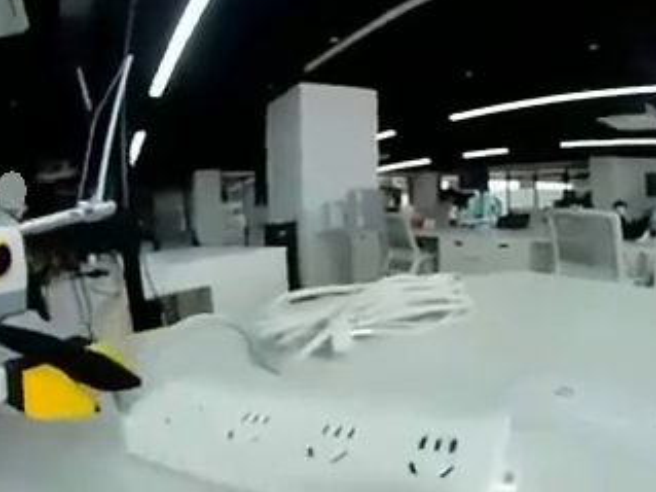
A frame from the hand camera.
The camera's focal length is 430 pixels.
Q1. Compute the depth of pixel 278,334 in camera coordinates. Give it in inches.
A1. 15.9

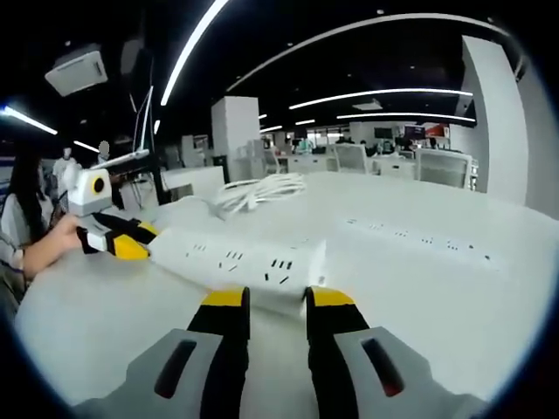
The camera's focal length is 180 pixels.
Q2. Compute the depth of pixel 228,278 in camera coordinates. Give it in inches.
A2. 6.1

